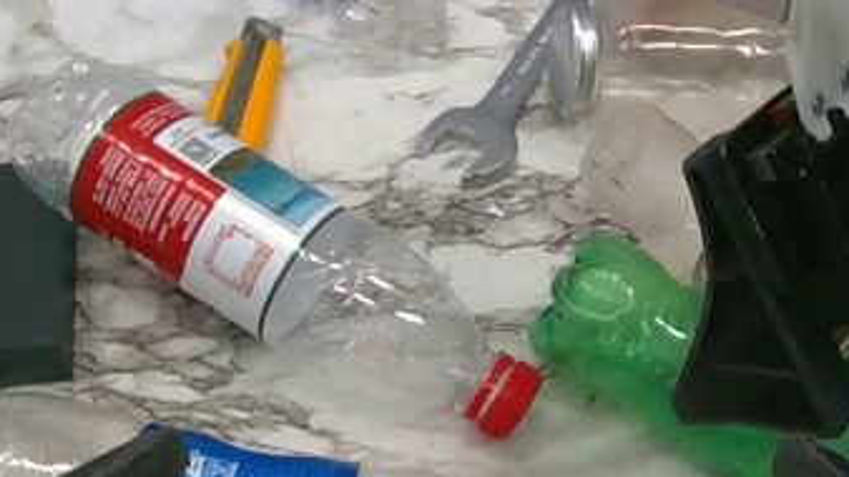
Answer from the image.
Input: Would a sideways shift to the camera's right take the gripper toward or away from the green bottle at pixel (611, 335)?
Output: toward
Input: To set a sponge in the same half of the image as the green bottle at pixel (611, 335), should the robot put it in the right or left half?
Output: right
